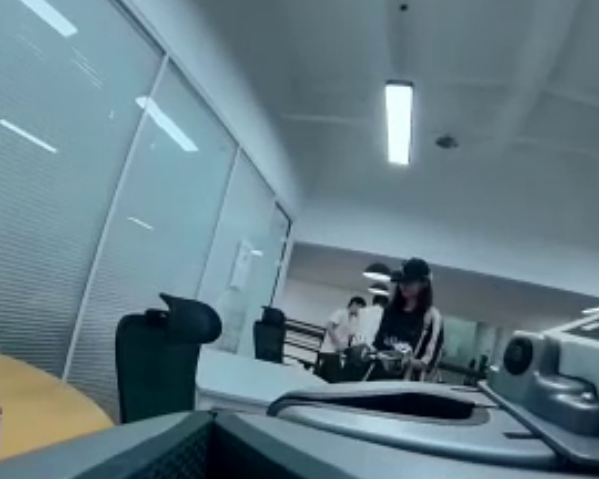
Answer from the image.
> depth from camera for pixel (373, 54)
2.95 meters.
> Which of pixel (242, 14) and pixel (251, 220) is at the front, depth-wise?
Pixel (242, 14).
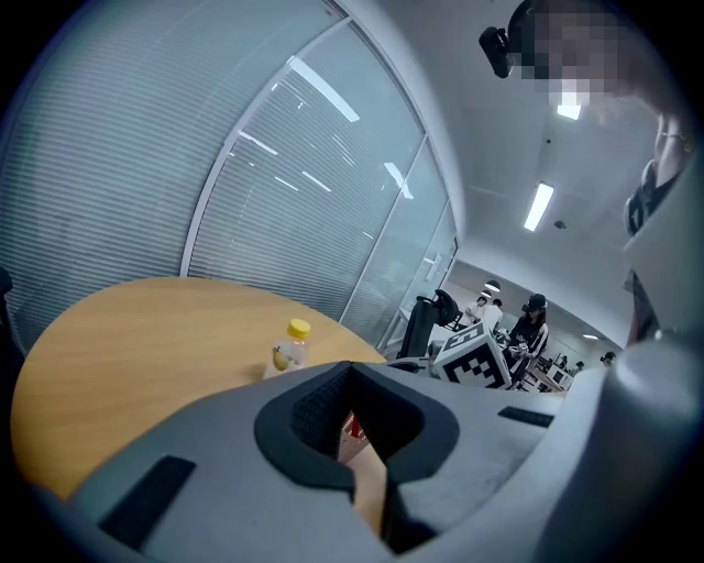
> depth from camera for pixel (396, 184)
1.20 meters.
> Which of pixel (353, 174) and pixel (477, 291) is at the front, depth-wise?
Pixel (353, 174).
